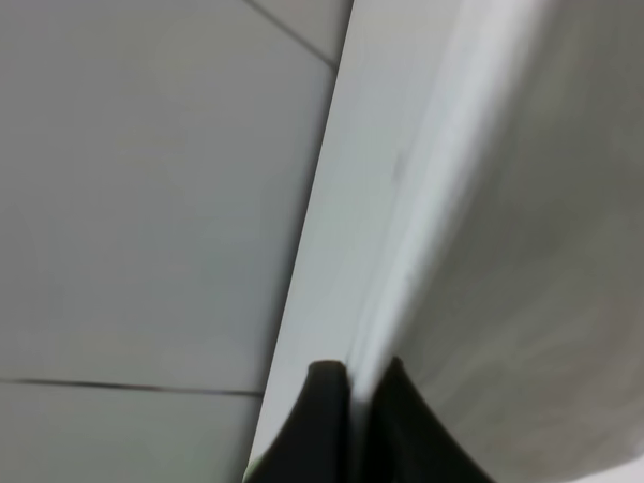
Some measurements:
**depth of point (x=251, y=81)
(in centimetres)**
Around 61.8 centimetres.

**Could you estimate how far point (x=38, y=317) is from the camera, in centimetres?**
I'd say 56.1 centimetres.

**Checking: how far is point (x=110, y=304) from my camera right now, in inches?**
Estimated at 23.6 inches.

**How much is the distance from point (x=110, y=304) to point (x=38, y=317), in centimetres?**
Looks like 6.2 centimetres.

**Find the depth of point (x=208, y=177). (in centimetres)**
Roughly 61.6 centimetres from the viewpoint.

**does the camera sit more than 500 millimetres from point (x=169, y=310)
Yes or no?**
yes

